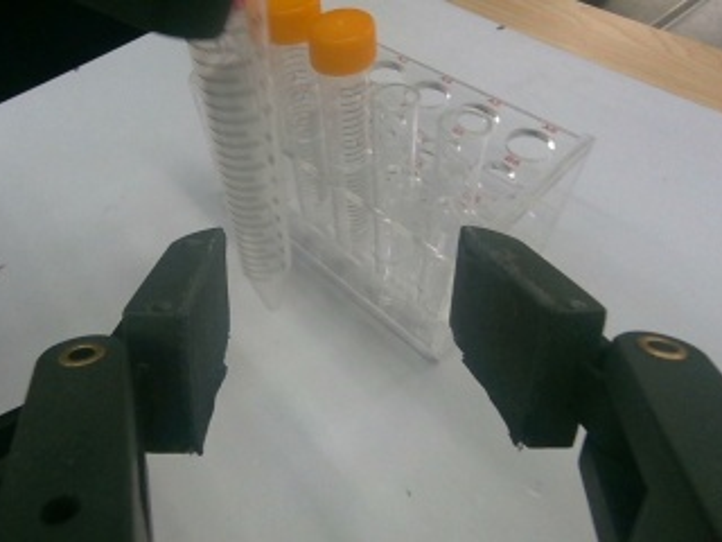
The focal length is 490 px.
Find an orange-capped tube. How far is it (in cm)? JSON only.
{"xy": [344, 28], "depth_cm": 14.5}
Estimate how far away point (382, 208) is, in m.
0.175
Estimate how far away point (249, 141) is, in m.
0.116
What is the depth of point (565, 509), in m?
0.175
